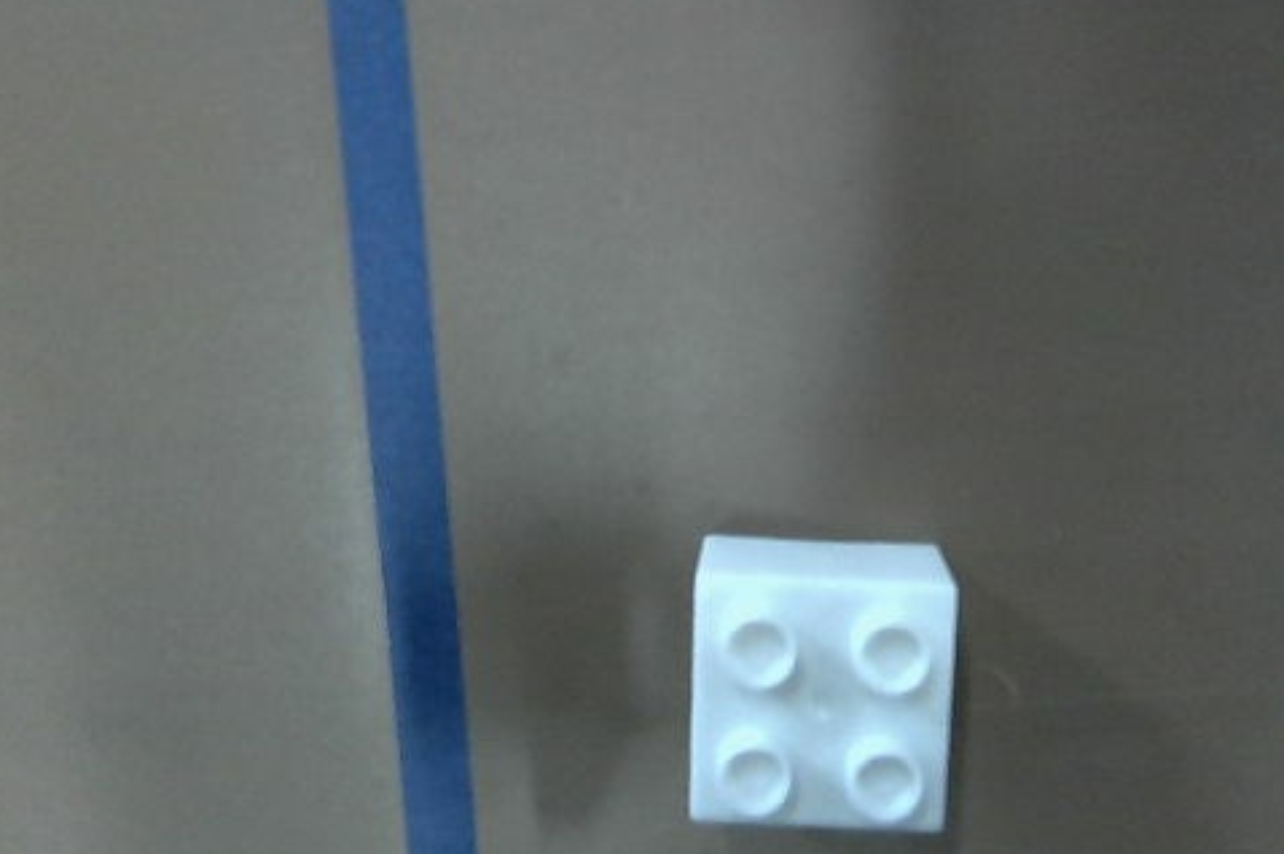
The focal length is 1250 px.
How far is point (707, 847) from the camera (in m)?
0.179
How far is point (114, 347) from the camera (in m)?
0.169
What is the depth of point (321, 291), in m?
0.168
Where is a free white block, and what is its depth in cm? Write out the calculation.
Pixel: (820, 637)
Edge pixels: (815, 827), (828, 542)
Size in the image = √((828 − 815)² + (827 − 542)²) = 285 px
True size ≈ 3.7 cm
Depth = focal length × true size ÷ size in the image = 1250 × 3.7 ÷ 285 = 16.2 cm
